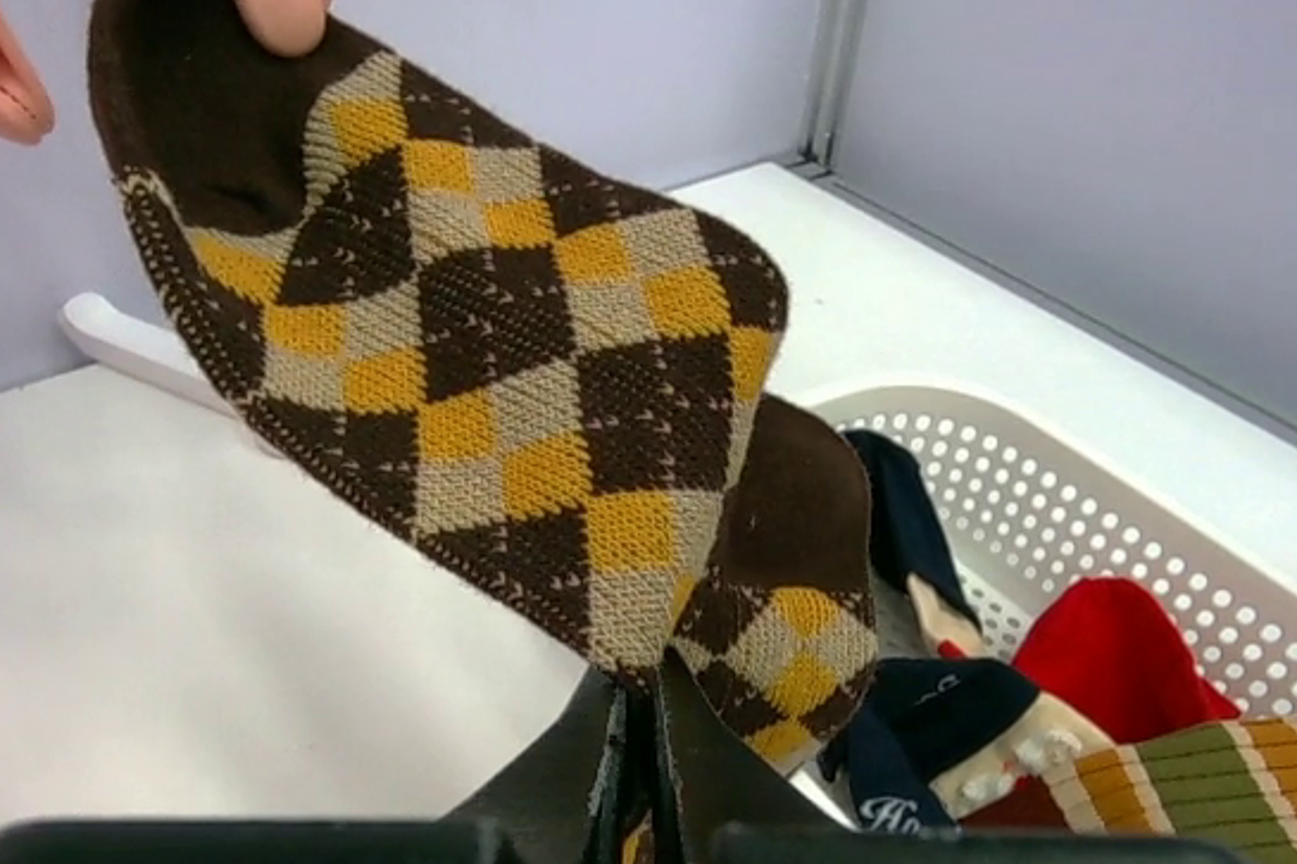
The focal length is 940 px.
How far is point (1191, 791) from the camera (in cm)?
32.0
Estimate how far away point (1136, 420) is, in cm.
60.9
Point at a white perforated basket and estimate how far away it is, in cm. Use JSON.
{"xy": [1038, 517], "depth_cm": 46.0}
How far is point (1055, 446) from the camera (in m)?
0.443
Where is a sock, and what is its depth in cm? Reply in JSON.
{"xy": [508, 348], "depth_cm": 13.7}
